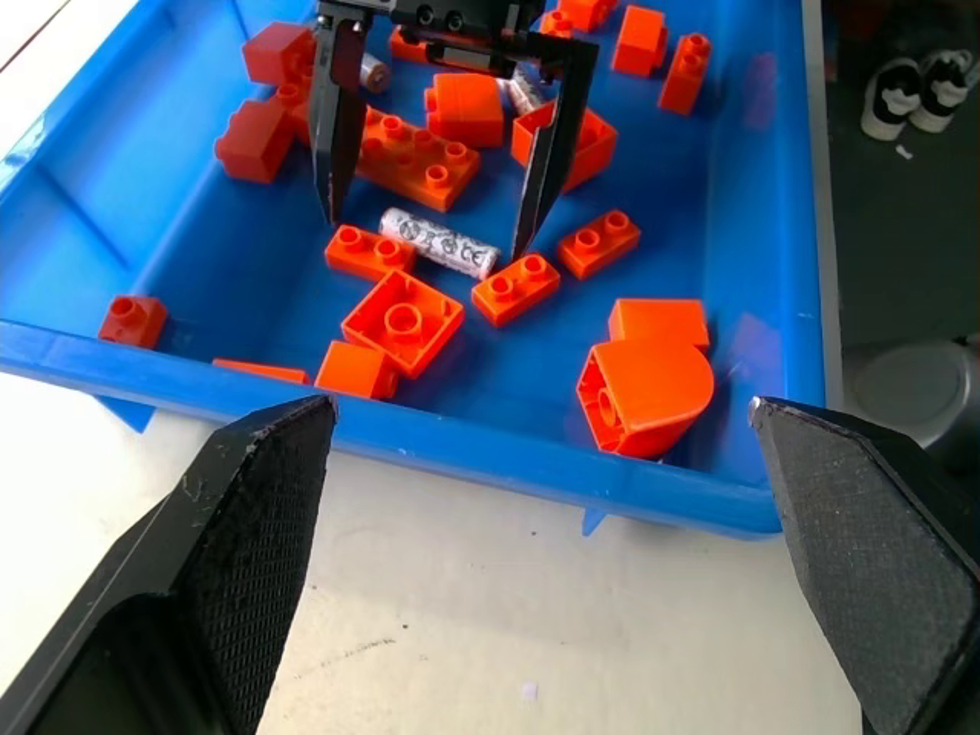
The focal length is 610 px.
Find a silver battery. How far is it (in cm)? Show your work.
Location: (437, 244)
Edges: (382, 220), (492, 265)
Size in the image = sqrt((492 - 382)**2 + (265 - 220)**2) = 119 px
Real size ~ 4.3 cm
Depth = focal length * real size / size in the image = 610 * 4.3 / 119 = 22.0 cm
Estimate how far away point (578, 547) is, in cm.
18.2
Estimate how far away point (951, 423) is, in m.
0.314
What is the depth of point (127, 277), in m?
0.202
